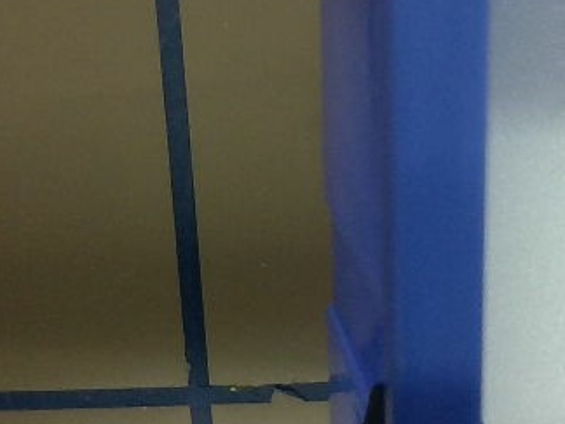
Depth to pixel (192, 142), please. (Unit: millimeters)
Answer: Roughly 363 millimeters.
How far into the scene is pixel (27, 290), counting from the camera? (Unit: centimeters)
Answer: Roughly 38.8 centimeters.
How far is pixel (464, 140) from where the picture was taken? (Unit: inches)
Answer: Roughly 4.0 inches.
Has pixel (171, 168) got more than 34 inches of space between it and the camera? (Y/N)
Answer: N.
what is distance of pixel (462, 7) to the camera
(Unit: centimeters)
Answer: Roughly 9.6 centimeters.
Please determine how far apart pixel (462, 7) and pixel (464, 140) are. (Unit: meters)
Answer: Roughly 0.017 meters.
